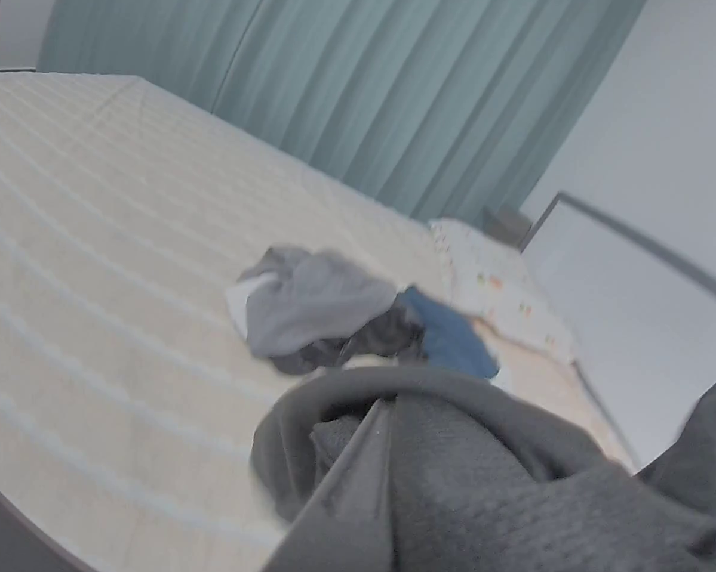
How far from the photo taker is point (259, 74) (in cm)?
130.3

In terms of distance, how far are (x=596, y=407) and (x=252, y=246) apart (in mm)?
907

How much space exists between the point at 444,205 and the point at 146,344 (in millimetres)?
1542

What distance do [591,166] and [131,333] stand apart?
155.0 cm

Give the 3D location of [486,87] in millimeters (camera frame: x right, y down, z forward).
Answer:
(615, -973, 1240)

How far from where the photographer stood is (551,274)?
1.04m

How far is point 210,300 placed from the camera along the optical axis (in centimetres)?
43.7

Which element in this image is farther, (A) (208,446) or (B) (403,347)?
(B) (403,347)

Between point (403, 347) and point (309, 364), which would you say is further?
point (403, 347)

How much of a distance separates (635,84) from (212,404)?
1.78 m

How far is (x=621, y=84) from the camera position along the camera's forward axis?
3.031 feet

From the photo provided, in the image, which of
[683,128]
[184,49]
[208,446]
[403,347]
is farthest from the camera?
[184,49]

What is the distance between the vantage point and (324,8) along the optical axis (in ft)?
3.65

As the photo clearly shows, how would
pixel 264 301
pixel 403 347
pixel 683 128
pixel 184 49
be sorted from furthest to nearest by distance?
pixel 184 49 > pixel 683 128 > pixel 403 347 > pixel 264 301

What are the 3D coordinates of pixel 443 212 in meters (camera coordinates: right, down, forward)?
(0.467, -0.403, 1.629)

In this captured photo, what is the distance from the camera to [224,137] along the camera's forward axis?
3.314 feet

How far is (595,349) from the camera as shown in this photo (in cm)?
72.9

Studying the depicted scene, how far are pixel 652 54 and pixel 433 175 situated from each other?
125.9 cm

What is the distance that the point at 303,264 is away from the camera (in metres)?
0.46

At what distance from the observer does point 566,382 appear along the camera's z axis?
71.3 cm

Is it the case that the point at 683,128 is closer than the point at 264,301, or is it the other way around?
the point at 264,301

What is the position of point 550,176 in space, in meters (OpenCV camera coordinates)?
(0.973, -0.542, 1.311)

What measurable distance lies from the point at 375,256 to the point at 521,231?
0.91 metres
